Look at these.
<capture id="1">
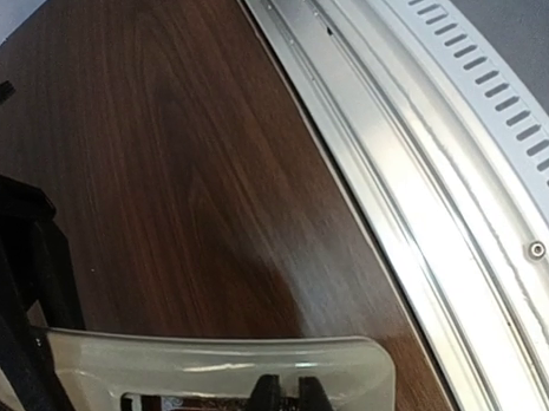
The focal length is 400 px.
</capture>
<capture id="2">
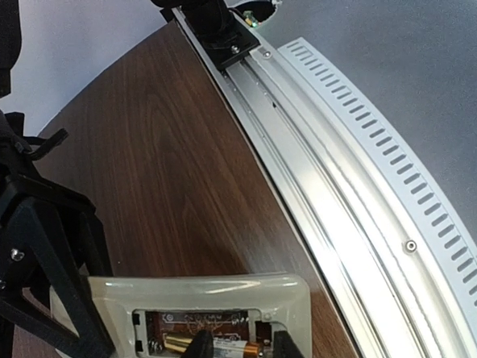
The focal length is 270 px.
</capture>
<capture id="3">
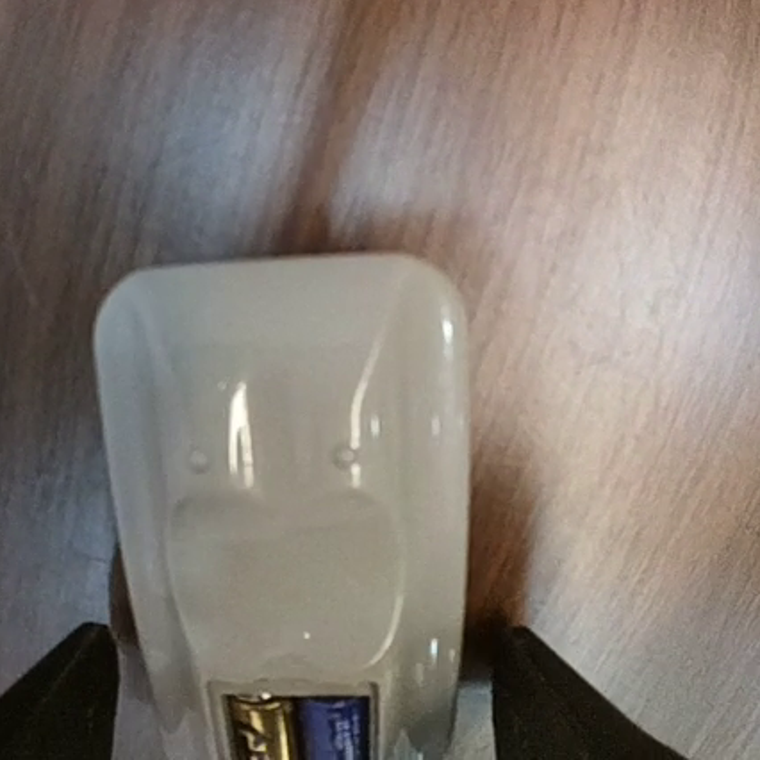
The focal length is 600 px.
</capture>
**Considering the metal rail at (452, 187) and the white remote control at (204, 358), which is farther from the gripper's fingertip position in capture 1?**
metal rail

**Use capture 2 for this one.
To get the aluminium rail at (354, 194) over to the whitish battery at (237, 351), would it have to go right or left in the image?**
left

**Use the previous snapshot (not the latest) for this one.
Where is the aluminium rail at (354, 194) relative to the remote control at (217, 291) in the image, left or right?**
right

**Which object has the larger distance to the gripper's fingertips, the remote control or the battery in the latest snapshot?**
remote control

